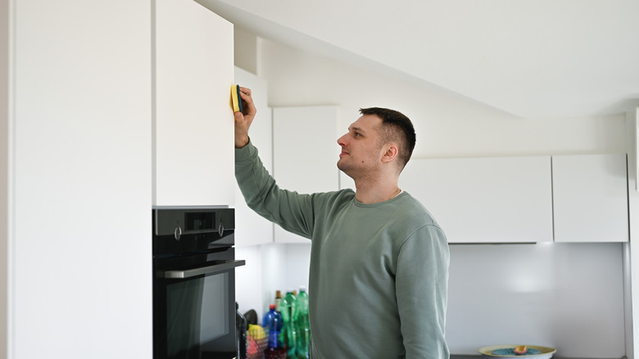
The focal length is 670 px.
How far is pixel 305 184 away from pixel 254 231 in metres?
0.39

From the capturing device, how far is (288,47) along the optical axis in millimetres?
3367

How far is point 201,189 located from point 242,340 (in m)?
1.38

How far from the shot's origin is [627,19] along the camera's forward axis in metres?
2.59

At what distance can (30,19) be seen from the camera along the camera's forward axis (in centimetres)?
115

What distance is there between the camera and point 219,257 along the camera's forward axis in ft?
5.69

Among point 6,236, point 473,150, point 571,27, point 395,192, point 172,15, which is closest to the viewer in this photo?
point 6,236

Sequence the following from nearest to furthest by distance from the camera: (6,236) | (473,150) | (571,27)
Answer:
(6,236), (571,27), (473,150)

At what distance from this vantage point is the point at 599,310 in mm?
3219

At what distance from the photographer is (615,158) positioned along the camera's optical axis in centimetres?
298

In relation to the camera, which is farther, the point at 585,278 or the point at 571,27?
the point at 585,278

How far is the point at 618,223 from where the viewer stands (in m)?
2.97

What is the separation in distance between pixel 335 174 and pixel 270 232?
1.34 feet

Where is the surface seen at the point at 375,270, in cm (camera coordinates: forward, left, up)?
(173, -14, -23)

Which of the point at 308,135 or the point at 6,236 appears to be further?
the point at 308,135

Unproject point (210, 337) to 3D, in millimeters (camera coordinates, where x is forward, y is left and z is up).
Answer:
(1681, 273, -393)

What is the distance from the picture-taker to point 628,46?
2689 mm

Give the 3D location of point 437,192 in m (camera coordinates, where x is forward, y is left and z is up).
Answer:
(3.13, -0.55, -0.06)

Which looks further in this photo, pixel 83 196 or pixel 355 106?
pixel 355 106

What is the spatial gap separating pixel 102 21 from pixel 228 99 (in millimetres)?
528

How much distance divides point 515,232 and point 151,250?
204 centimetres

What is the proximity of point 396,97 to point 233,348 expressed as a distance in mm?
1833

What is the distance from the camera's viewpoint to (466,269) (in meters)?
3.41
